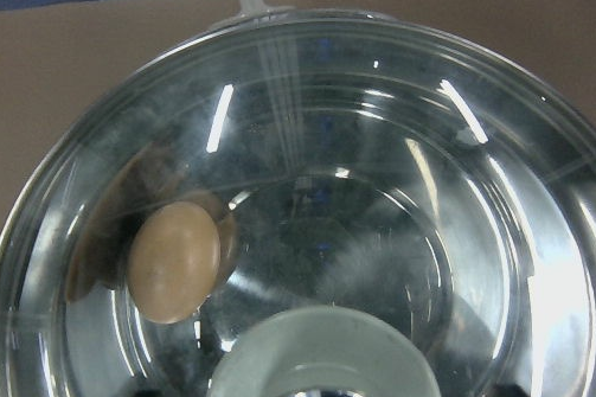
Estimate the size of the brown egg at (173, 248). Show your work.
Actual size ≈ 5.5 cm
Opposite edges: (173, 203), (173, 321)
Size in pixels = 321 − 203 = 118 px
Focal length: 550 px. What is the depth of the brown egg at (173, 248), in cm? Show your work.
Depth = focal length × actual size ÷ size in pixels = 550 × 5.5 ÷ 118 = 25.6 cm
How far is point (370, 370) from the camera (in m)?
0.142
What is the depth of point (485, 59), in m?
0.183
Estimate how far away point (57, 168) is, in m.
0.192
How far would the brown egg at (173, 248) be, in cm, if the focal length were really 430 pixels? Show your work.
Depth = focal length × actual size ÷ size in pixels = 430 × 5.5 ÷ 118 = 20.0 cm
